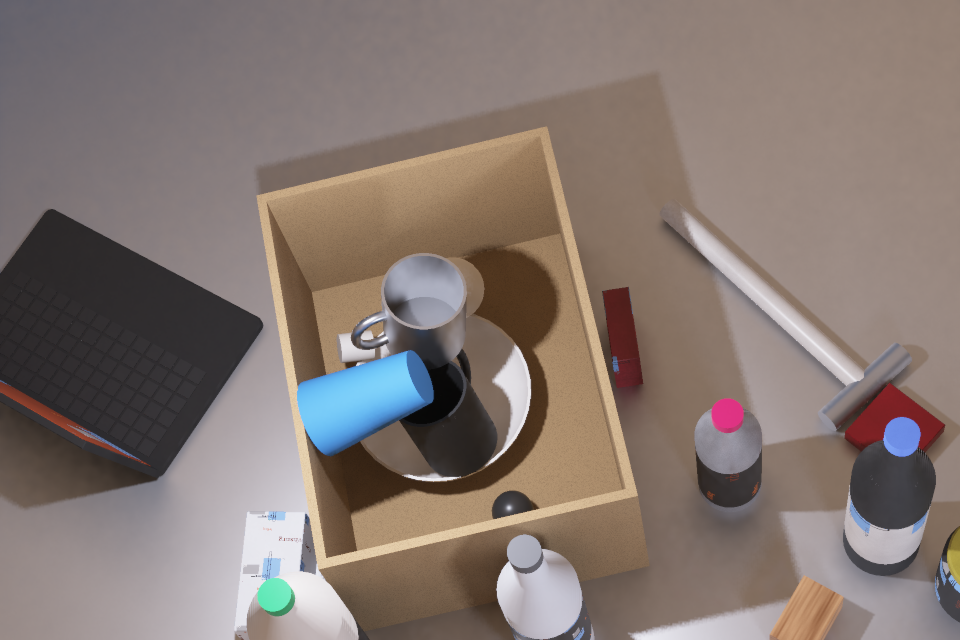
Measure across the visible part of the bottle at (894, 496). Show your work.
Real size ~ 7.4 cm
Edge pixels: (849, 489), (930, 503)
Size in the image = sqrt((930 - 849)**2 + (503 - 489)**2) = 82 px
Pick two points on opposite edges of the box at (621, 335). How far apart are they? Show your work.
Real size ~ 10.3 cm
Edge pixels: (615, 289), (629, 385)
Size in the image = sqrt((629 - 615)**2 + (385 - 289)**2) = 97 px
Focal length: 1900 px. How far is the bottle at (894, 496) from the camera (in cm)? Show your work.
Depth = focal length * real size / size in the image = 1900 * 7.4 / 82 = 171.5 cm
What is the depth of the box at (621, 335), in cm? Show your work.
Depth = focal length * real size / size in the image = 1900 * 10.3 / 97 = 201.8 cm
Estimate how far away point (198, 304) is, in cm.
210.2
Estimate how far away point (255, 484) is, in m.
2.018
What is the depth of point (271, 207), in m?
1.917
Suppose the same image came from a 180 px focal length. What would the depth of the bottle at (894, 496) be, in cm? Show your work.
Depth = focal length * real size / size in the image = 180 * 7.4 / 82 = 16.2 cm
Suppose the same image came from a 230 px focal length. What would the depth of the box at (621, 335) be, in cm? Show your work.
Depth = focal length * real size / size in the image = 230 * 10.3 / 97 = 24.4 cm
